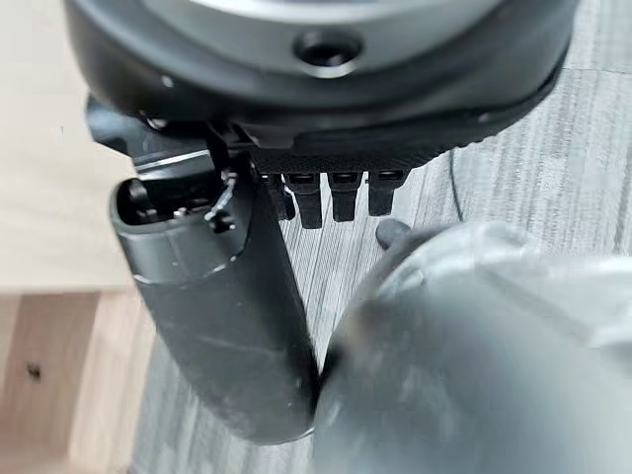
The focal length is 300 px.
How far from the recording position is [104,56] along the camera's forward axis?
0.138 ft

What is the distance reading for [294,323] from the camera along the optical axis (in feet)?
0.229

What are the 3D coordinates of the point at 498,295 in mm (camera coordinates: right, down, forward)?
(50, 13, 81)

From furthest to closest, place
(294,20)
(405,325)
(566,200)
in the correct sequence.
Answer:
(566,200), (405,325), (294,20)

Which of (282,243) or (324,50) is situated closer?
(324,50)

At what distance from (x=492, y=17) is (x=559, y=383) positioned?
61 millimetres

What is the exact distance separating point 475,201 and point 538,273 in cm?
49.2

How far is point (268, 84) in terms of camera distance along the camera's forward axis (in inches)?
1.68

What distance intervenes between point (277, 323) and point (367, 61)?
0.051 meters

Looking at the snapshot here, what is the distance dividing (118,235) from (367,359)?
0.222ft

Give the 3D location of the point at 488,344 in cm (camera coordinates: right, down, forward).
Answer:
(4.1, 2.3, 7.0)

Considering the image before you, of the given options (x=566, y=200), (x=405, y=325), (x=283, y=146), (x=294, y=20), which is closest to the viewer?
(x=294, y=20)

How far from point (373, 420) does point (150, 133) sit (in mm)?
78

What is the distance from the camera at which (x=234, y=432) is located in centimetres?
8.6

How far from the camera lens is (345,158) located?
0.216ft

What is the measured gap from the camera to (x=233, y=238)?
53 millimetres

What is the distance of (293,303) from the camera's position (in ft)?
0.226

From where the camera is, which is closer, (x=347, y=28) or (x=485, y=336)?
(x=347, y=28)

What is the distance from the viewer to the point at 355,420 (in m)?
0.075

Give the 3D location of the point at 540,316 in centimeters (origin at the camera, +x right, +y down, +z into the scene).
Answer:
(5.3, 1.6, 7.0)

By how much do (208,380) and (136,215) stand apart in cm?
4.1

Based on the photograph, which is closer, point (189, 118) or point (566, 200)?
point (189, 118)

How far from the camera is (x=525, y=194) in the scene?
0.490 meters
